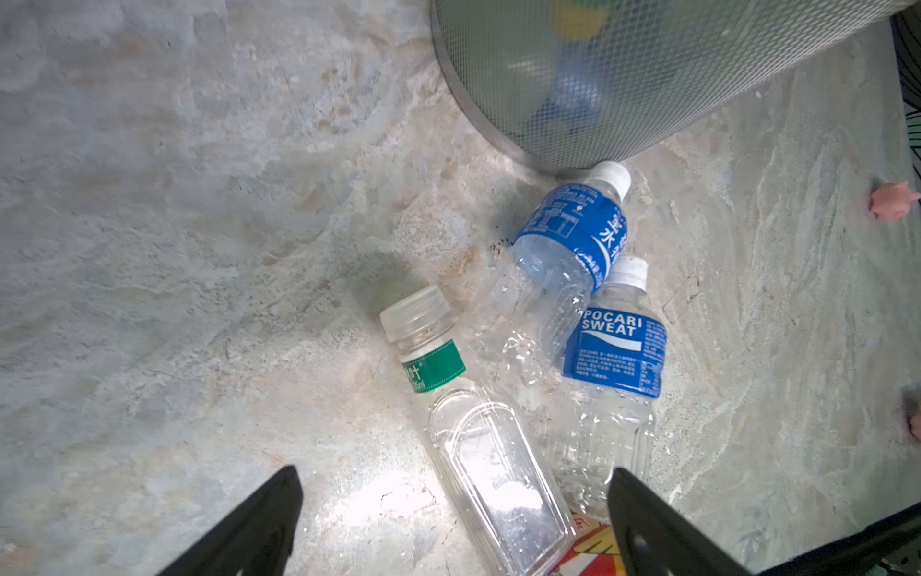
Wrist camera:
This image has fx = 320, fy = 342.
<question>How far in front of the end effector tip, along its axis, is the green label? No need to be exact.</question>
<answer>Approximately 8cm</answer>
